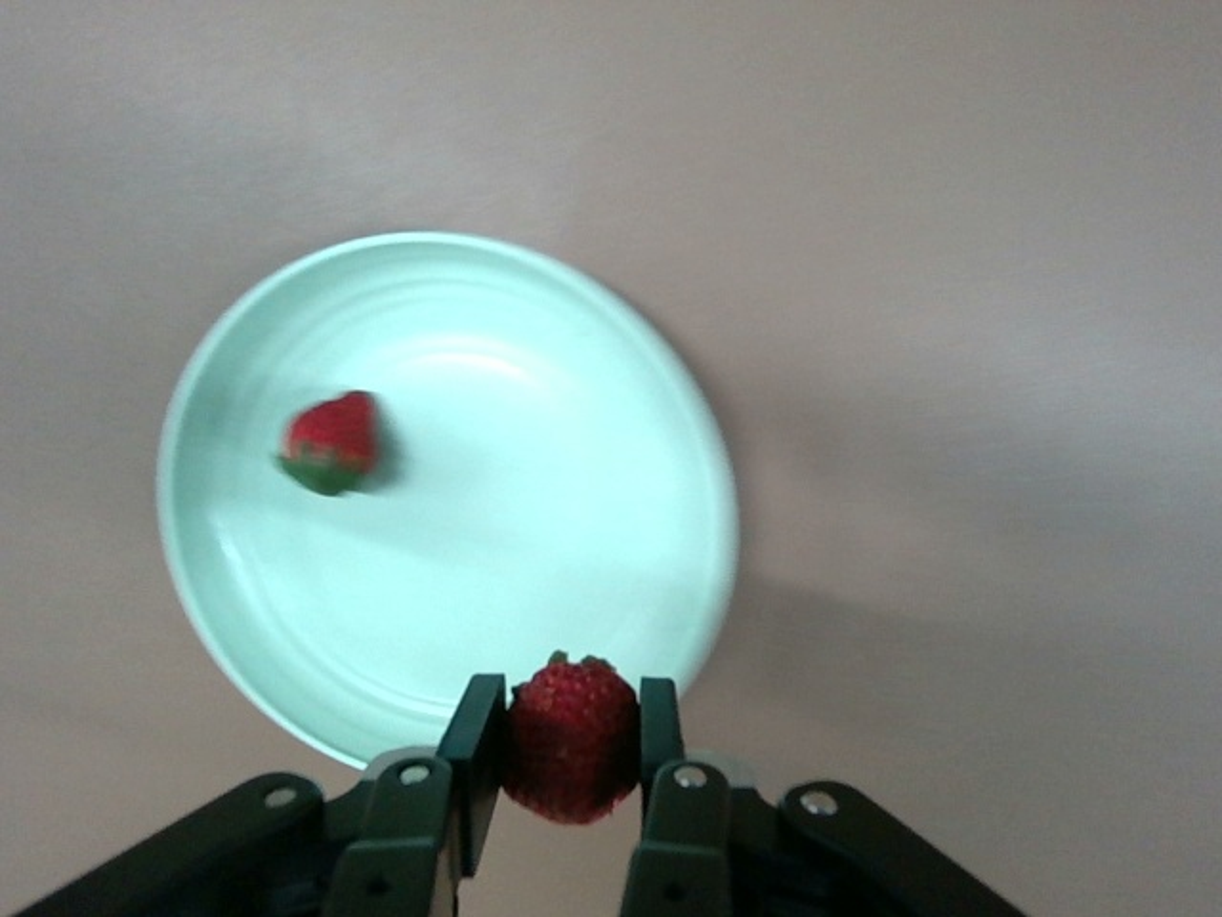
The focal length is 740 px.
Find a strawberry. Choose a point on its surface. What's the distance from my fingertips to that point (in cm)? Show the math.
Where the fingertips would meet: pixel (570, 746), depth ~ 16.4 cm
Strawberry: pixel (569, 738), depth ~ 13.9 cm
Ahead = object depth - fingertip depth = 13.9 - 16.4 = -2.5 cm
Right of the fingertips ~ 0.1 cm
Down from the fingertips ~ -1.1 cm
Distance = sqrt(ahead**2 + right**2 + down**2) = sqrt((-2.5)**2 + 0.1**2 + (-1.1)**2) = 2.7 cm
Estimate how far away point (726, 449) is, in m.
0.26
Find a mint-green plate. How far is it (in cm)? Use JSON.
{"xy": [575, 554], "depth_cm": 27.1}
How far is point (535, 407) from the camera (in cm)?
26.1
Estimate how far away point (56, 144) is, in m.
0.26
